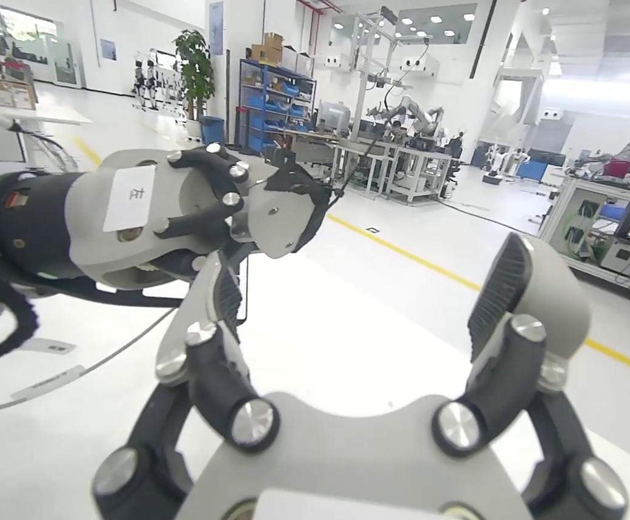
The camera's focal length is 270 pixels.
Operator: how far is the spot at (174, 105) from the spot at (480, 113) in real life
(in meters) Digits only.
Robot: 6.085
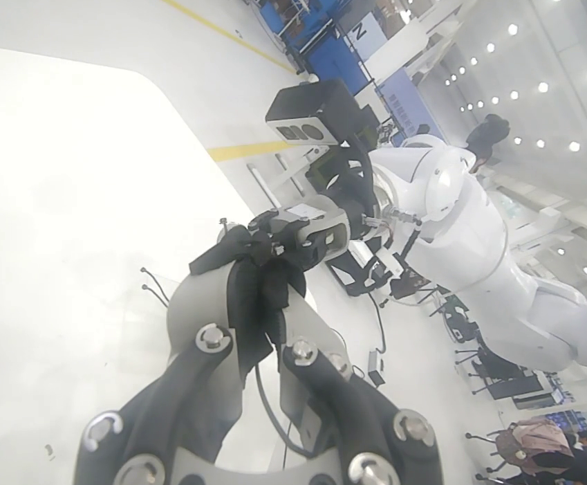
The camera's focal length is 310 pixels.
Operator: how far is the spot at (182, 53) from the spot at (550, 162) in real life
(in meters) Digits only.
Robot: 6.099
